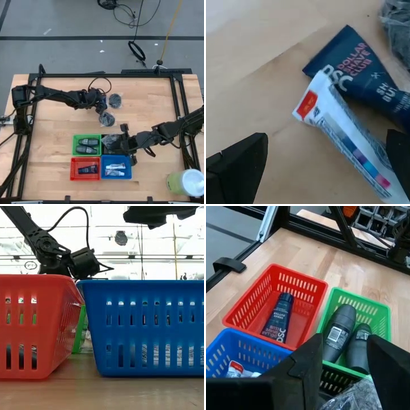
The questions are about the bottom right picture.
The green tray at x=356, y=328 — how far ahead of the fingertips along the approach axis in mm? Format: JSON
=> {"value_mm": 203}
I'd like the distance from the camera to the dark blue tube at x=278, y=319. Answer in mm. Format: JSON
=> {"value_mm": 301}
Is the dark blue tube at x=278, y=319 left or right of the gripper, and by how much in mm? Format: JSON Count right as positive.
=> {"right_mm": -89}
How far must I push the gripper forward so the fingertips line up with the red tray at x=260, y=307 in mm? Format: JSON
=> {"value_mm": 212}
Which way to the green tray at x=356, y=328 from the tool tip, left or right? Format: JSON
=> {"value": "right"}
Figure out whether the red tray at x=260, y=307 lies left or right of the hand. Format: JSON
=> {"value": "left"}
